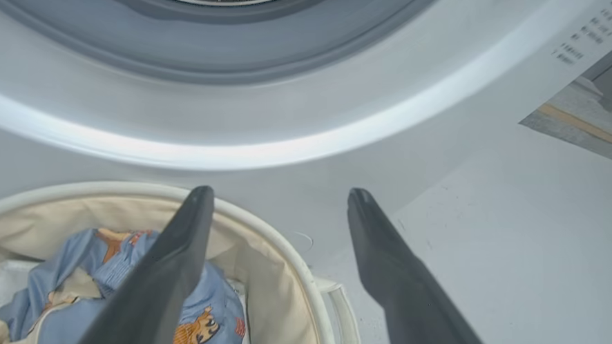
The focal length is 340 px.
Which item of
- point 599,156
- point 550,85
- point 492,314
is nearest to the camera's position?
point 550,85

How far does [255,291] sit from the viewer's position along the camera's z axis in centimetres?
38.5

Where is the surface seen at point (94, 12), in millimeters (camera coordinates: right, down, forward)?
(-143, -108, 216)

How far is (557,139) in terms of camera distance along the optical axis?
1316mm

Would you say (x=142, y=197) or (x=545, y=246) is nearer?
(x=142, y=197)

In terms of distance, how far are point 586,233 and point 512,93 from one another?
1.05 meters

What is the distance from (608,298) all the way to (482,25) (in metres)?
1.03

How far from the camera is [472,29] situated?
0.746 feet

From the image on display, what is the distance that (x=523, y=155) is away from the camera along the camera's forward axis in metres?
1.11

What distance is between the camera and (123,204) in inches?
11.78

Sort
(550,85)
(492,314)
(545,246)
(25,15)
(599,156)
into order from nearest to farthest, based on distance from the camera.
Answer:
(25,15)
(550,85)
(492,314)
(545,246)
(599,156)

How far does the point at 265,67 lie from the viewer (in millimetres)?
239

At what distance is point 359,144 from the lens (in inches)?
11.59

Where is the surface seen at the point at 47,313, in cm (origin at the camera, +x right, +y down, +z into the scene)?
(-17.1, 9.4, 21.5)

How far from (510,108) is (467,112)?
0.115 feet

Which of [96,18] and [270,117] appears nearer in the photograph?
[96,18]

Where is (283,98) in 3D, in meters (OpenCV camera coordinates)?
(-0.018, -0.058, 0.265)

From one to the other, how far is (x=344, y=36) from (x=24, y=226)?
29.4cm

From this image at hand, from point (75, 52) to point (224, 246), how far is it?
0.23m

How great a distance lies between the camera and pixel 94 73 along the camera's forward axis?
225 mm

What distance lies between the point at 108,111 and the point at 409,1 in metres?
0.23

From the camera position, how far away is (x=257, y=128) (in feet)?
0.95

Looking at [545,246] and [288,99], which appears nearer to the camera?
[288,99]
